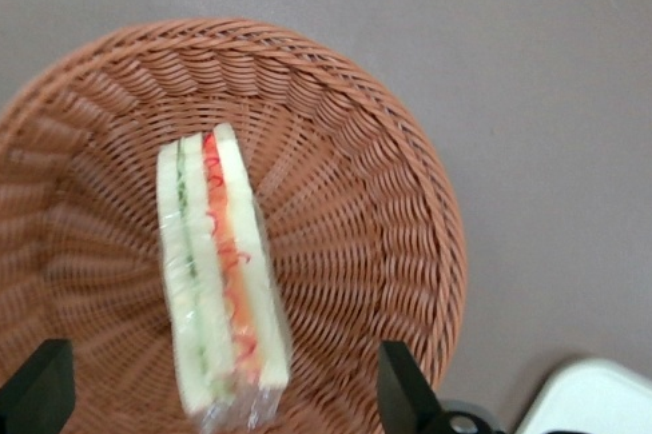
Q1. Starting from the middle of the photo, should the arm slide left or right to touch the sandwich near (218,283)?
A1. Left

Q2. A puck slides from the sandwich near (218,283) horizontally toward the left border of the image. Will it go over the image's central vertical line?
A2. No

